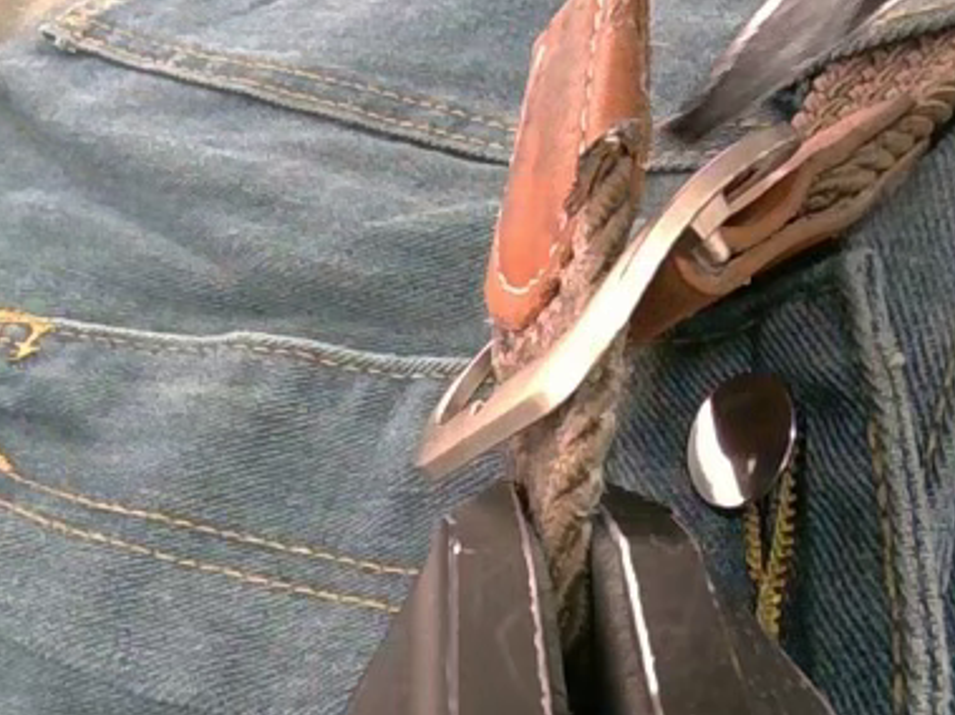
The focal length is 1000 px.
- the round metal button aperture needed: 12 millimetres
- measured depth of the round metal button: 117 millimetres
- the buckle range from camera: 86 millimetres
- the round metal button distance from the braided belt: 41 millimetres
